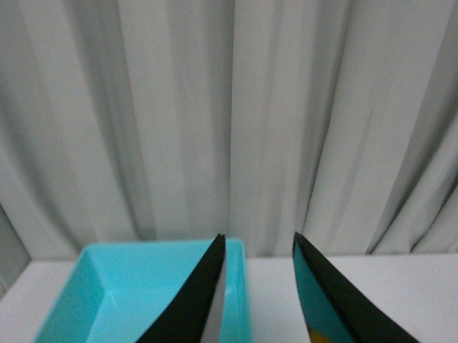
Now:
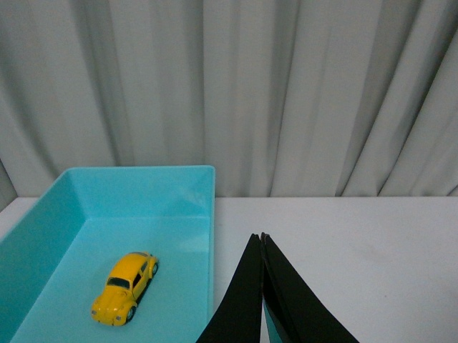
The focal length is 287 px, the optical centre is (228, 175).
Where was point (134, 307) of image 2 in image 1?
out of view
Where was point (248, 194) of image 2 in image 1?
[274, 255]
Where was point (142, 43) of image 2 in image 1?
[165, 120]
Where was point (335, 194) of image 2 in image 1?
[366, 252]
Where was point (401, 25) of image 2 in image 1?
[448, 92]
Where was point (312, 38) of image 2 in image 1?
[352, 112]
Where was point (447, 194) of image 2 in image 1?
out of view
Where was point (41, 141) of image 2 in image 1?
[57, 211]
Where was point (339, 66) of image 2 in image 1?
[379, 138]
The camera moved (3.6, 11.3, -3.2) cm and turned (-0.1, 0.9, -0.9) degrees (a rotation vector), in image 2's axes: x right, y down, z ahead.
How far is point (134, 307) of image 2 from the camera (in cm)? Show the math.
In image 1: out of view, so can't triangulate
Depth ~ 34.7 cm
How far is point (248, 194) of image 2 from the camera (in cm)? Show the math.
In image 1: (274, 255)
Lens distortion: small
Without the rotation = (274, 255) rotated by (0.1, -0.9, 0.9) degrees = (268, 255)
Parallax in y = 255 - 194 = 61 px
Pixels from centre = 255 - 175 = 80 px
Depth = (focal length * move down - pixels from centre * move ahead) / parallax = (287 * 11.3 - 80 * (-3.2)) / 61 = (3243.1 - (-256)) / 61 = 3499.1 / 61 = 57.4 cm
